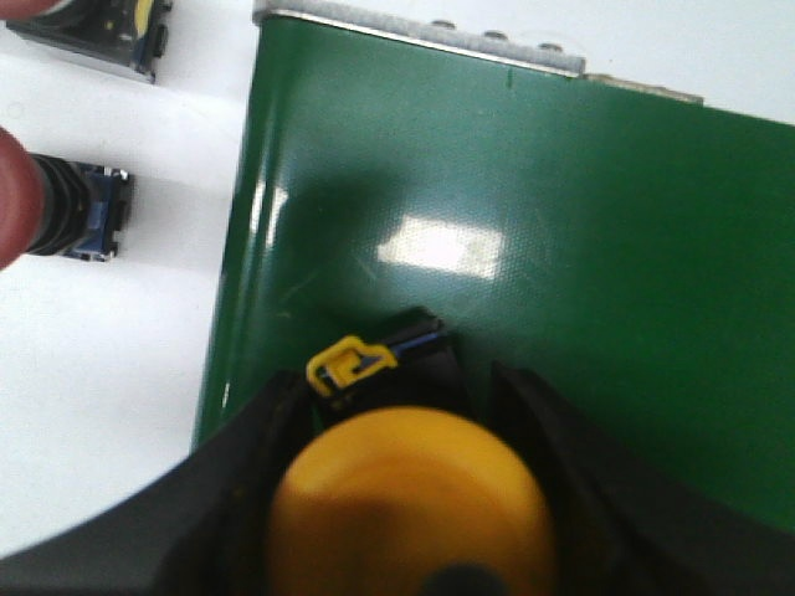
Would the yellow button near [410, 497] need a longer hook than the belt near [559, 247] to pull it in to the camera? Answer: No
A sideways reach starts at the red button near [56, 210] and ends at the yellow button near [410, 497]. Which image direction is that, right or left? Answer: Right
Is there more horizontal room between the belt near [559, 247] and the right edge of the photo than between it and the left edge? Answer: No
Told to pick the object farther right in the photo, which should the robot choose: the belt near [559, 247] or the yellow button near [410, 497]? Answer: The belt
